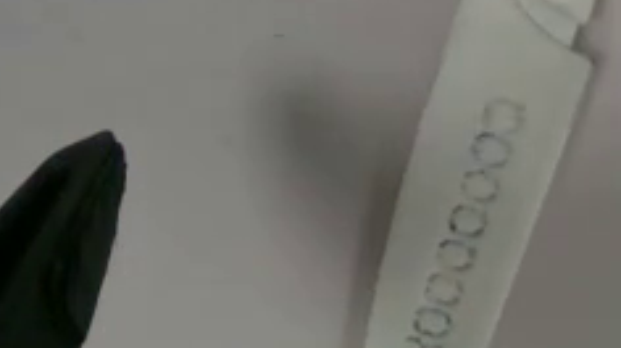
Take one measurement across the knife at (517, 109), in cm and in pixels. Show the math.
Actual span: about 2.7 cm
Edge pixels: (435, 83), (570, 127)
Apparent span = sqrt((570 - 435)^2 + (127 - 83)^2) = 142 px
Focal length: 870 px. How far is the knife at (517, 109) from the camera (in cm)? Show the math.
Distance = focal length * actual span / apparent span = 870 * 2.7 / 142 = 16.5 cm
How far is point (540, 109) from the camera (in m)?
0.162
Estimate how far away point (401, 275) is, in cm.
16.6
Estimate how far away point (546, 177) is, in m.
0.165
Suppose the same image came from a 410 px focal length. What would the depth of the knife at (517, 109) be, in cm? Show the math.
Distance = focal length * actual span / apparent span = 410 * 2.7 / 142 = 7.8 cm
